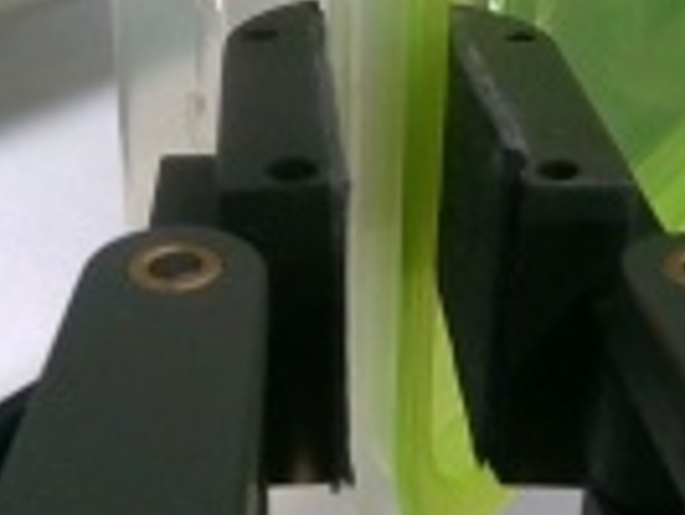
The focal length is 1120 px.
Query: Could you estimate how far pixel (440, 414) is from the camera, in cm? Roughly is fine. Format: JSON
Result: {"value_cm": 12}
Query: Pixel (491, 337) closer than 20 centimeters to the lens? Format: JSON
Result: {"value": true}
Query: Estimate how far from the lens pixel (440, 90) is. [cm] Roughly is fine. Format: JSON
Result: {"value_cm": 11}
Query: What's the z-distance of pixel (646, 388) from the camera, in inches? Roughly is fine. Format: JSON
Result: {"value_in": 3}
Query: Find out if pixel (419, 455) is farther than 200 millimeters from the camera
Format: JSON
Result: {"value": false}
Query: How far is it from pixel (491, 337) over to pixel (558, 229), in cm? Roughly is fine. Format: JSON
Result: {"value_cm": 1}
